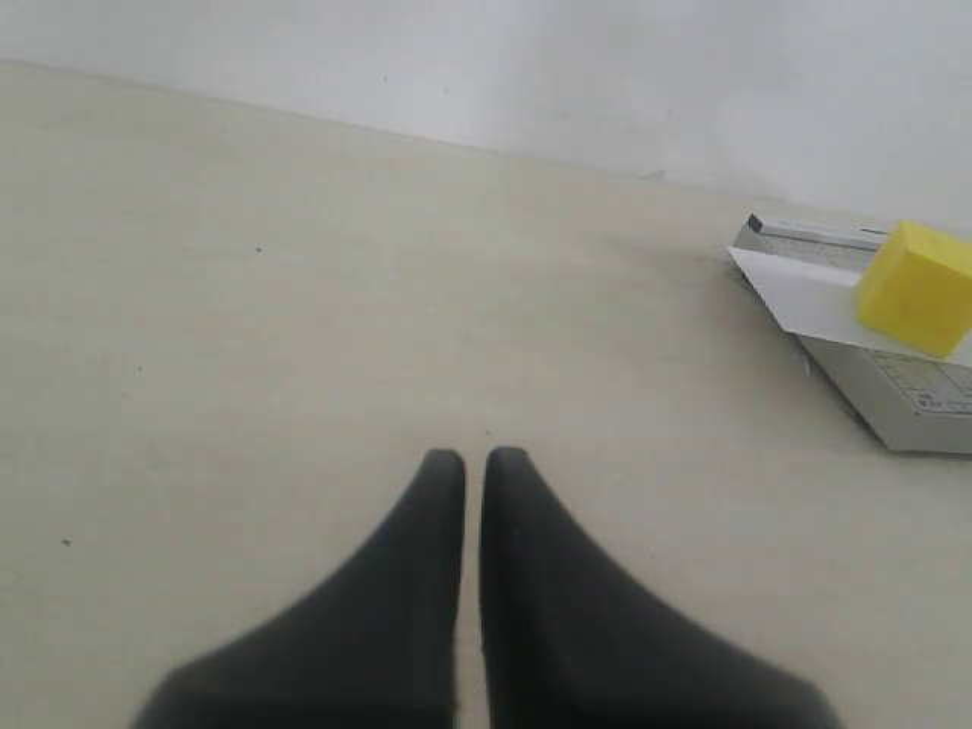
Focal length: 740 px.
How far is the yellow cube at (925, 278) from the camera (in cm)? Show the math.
Actual span ~ 8.0 cm
Opposite edges: (899, 339), (945, 235)
Span in pixels = sqrt((945 - 899)**2 + (339 - 235)**2) = 114 px
Distance = focal length * actual span / span in pixels = 740 * 8.0 / 114 = 51.9 cm
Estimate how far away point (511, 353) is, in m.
0.439
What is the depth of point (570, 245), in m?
0.571
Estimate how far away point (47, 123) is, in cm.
52.5
